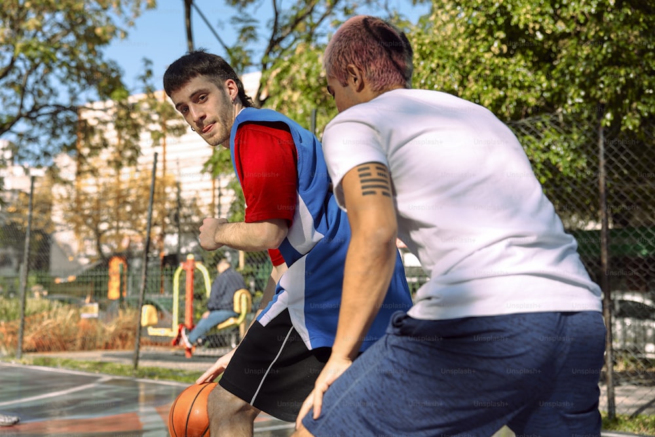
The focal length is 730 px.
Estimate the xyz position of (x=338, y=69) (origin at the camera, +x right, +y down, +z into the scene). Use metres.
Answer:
(0.03, -0.41, 2.03)

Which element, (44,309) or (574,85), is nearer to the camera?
(574,85)

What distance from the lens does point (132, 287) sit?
48.1 ft

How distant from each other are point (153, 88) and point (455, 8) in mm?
8407

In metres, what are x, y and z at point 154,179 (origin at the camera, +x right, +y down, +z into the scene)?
(-2.34, -0.53, 9.94)

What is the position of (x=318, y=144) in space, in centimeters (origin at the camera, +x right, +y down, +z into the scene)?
(-4, -29, 287)

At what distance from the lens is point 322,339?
270cm

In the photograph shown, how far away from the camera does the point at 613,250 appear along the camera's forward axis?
9.88 meters

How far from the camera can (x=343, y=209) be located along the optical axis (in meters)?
1.84

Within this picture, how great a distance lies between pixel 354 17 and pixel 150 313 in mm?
10566

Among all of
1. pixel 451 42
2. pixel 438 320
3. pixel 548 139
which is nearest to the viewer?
pixel 438 320

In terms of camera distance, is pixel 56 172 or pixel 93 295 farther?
pixel 56 172

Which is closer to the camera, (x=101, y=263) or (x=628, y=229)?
(x=628, y=229)

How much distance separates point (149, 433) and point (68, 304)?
9735mm

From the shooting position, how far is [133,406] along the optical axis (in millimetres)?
7305

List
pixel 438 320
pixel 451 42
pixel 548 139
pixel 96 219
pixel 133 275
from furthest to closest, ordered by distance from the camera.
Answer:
pixel 96 219 → pixel 133 275 → pixel 451 42 → pixel 548 139 → pixel 438 320

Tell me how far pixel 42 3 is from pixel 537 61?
10264 mm

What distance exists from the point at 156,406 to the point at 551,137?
531cm

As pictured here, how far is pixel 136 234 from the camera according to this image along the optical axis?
2352 centimetres

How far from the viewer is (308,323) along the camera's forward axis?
2715 millimetres

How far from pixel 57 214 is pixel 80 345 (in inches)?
454

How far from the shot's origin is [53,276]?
52.6 feet

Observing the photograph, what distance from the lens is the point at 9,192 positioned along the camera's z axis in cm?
2400
